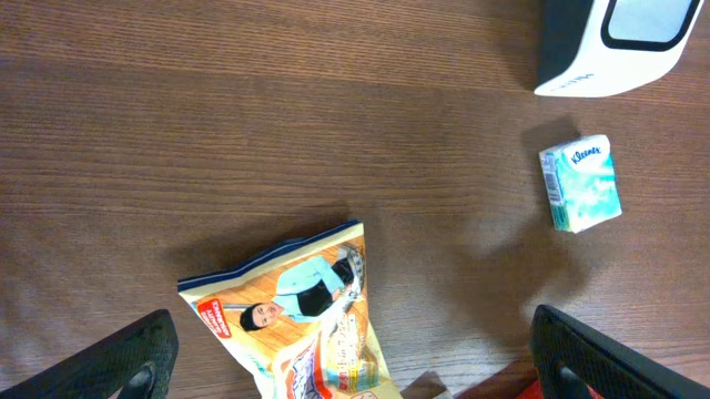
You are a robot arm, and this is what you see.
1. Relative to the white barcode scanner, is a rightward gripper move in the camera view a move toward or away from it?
toward
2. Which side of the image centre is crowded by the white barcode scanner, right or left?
right
